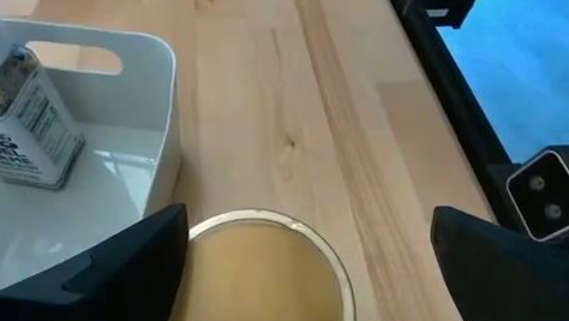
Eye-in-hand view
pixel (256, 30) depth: 34.1 cm.
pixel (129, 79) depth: 22.9 cm.
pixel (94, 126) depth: 26.4 cm.
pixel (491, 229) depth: 9.0 cm.
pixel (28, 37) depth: 20.6 cm.
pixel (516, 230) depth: 24.9 cm.
